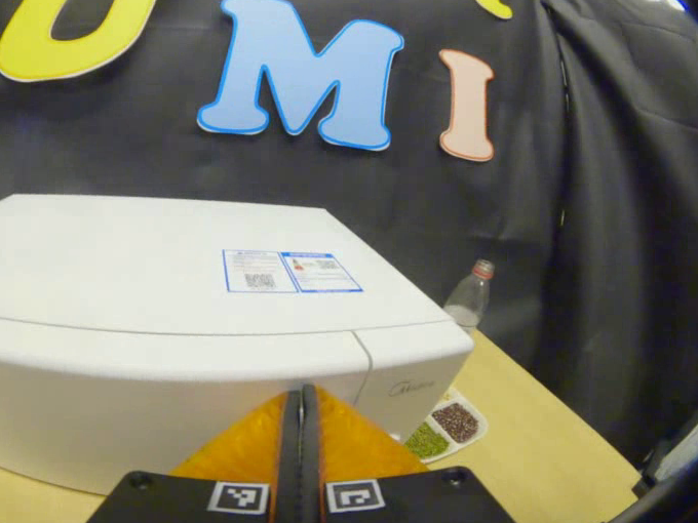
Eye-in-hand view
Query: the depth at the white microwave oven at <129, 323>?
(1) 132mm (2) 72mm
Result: 1
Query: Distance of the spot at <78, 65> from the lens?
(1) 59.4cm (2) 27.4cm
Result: 2
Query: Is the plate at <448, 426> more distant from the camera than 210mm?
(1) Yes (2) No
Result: 1
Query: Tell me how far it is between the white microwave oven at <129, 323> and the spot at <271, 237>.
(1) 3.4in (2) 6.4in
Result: 2
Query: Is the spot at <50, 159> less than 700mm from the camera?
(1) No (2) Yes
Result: 2
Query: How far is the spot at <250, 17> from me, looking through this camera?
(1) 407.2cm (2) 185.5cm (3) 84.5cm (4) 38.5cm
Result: 4
